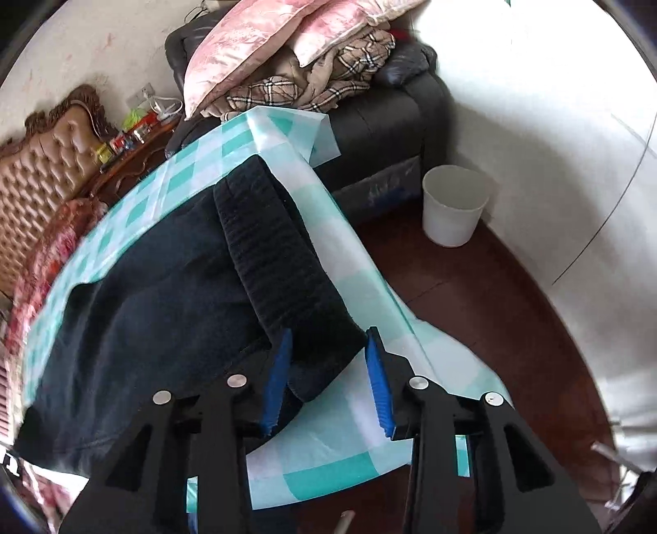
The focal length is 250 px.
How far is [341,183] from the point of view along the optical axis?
66.2 centimetres

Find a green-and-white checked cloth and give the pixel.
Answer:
(369, 411)

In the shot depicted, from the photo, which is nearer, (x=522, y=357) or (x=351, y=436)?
(x=351, y=436)

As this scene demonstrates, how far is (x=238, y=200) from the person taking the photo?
6.38 inches

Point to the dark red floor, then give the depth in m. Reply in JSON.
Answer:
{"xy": [492, 329], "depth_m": 0.643}

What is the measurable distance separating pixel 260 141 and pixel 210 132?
19.5 centimetres

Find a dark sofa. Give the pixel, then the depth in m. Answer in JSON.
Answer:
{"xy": [390, 110], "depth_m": 0.555}

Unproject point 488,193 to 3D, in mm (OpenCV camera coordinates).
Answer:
(504, -256, 666)

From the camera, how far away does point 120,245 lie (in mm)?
289

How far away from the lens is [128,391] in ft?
0.448

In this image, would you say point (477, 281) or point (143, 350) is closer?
point (143, 350)

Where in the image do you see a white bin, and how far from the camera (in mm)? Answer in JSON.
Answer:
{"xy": [453, 210], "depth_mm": 645}

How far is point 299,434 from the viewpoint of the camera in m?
0.123

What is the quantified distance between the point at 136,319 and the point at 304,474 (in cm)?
16.9

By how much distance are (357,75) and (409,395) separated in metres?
0.739

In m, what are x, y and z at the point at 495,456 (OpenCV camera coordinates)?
(0.043, 0.047, 0.042)

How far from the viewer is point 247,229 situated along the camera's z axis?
149 mm

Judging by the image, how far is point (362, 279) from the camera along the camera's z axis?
0.164 metres

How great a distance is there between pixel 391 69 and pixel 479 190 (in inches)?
17.73

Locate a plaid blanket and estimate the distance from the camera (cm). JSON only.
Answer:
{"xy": [320, 81], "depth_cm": 50.7}

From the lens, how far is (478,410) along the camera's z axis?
6.3cm

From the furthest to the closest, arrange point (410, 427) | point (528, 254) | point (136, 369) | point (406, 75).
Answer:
1. point (528, 254)
2. point (406, 75)
3. point (136, 369)
4. point (410, 427)
